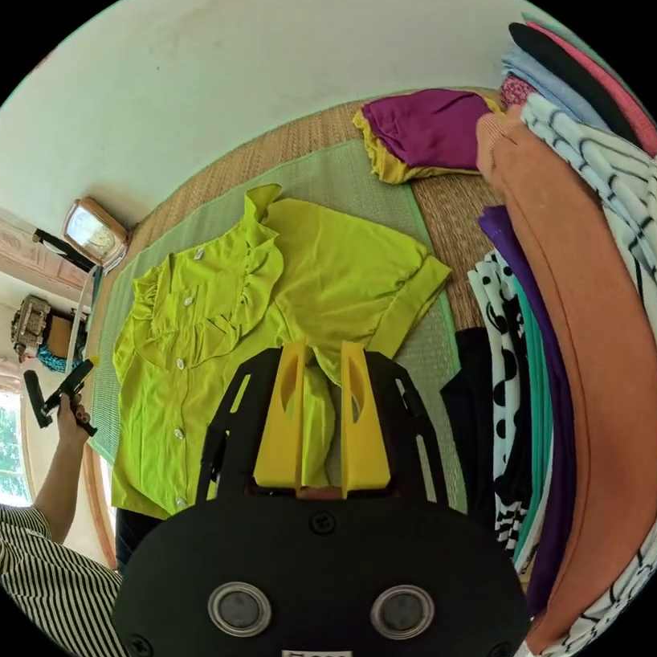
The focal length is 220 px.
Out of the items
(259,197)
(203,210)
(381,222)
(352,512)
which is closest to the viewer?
(352,512)

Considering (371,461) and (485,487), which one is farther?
(485,487)

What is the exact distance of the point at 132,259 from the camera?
587mm

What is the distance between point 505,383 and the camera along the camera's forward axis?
0.152m

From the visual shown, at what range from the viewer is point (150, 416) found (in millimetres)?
337

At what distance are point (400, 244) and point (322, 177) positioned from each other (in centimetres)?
20.6

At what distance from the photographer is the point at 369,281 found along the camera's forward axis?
242 millimetres

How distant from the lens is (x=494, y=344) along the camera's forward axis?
16.6 centimetres

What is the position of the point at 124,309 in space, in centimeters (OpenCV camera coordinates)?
(-61.4, -7.3, 51.1)

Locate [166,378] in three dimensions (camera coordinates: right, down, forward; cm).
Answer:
(-29.6, 8.5, 34.0)

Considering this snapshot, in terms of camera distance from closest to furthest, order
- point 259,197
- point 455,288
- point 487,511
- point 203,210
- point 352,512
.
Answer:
point 352,512 → point 487,511 → point 455,288 → point 259,197 → point 203,210

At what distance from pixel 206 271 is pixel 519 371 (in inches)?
18.27

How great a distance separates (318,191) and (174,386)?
40.2cm

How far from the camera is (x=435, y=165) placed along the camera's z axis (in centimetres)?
24.1

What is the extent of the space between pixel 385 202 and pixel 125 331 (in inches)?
26.61

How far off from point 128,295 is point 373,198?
0.703m

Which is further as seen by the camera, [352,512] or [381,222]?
[381,222]

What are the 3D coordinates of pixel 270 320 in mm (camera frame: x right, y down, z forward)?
(-74, -10, 280)

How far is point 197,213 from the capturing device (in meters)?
0.455

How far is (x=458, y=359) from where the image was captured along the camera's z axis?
194 mm

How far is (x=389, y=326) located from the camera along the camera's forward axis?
0.220 meters
